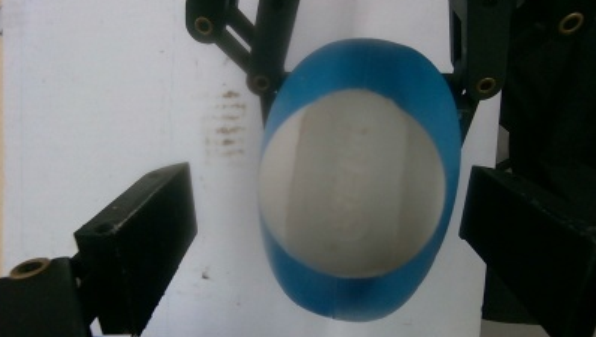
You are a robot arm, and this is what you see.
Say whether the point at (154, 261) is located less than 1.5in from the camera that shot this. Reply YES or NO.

NO

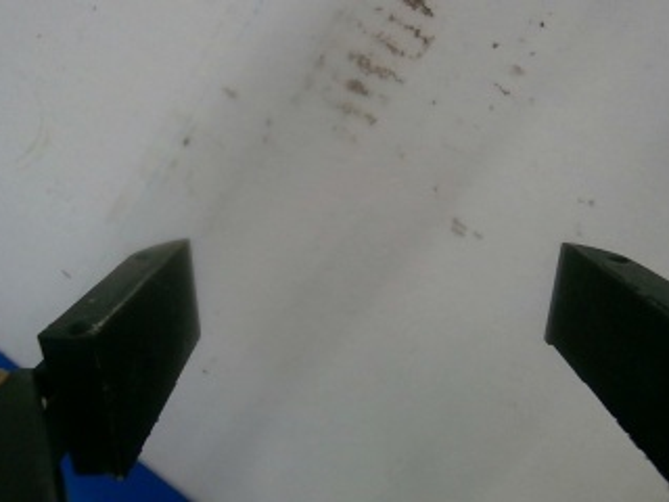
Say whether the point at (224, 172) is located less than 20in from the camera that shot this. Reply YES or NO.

YES

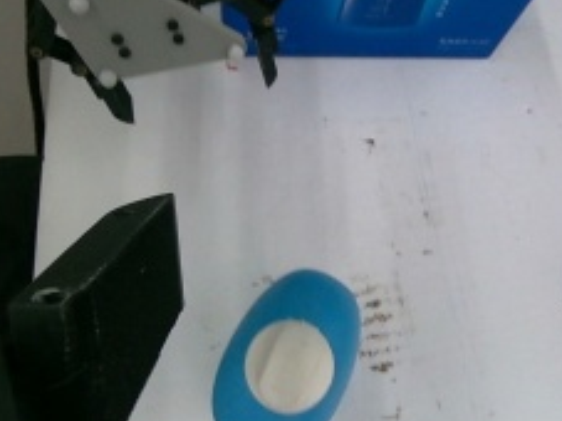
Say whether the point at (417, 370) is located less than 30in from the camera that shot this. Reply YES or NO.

YES

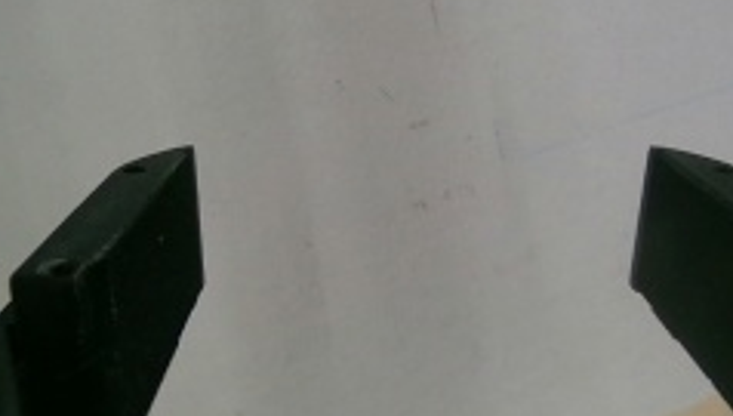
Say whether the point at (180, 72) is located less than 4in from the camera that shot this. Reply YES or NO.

NO

